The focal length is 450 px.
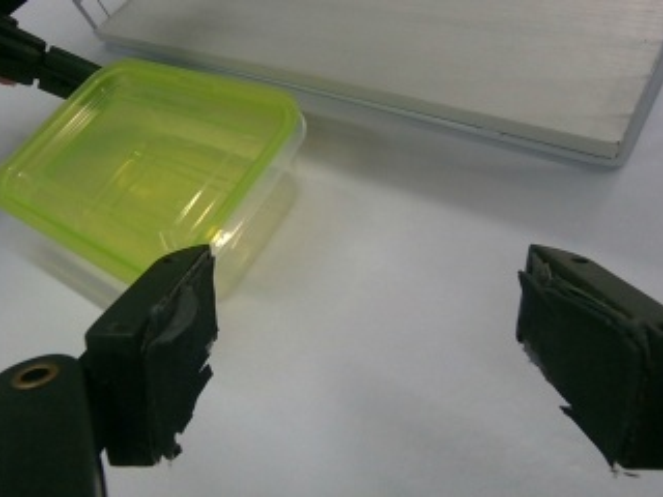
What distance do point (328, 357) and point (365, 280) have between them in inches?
1.51

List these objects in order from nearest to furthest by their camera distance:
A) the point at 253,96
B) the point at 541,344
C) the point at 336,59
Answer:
the point at 541,344
the point at 253,96
the point at 336,59

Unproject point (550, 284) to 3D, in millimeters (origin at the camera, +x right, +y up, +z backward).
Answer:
(43, -7, -90)

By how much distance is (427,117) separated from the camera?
23.9 cm

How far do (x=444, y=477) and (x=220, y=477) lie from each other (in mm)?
87

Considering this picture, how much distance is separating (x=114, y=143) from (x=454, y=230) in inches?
7.15

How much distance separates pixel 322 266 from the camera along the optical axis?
0.214m

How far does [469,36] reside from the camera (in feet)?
0.821

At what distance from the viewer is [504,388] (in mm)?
167

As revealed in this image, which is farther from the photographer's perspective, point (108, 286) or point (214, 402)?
point (108, 286)

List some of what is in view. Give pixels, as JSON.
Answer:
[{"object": "container", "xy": [150, 156]}]

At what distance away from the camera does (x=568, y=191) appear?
0.202m

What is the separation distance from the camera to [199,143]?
0.227 metres

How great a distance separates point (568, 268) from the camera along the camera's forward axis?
8.8cm

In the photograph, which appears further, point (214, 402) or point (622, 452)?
point (214, 402)

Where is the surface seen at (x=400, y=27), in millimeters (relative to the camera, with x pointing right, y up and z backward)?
(42, 133, -270)

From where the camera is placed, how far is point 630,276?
0.578 feet

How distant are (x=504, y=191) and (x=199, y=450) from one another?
0.577ft
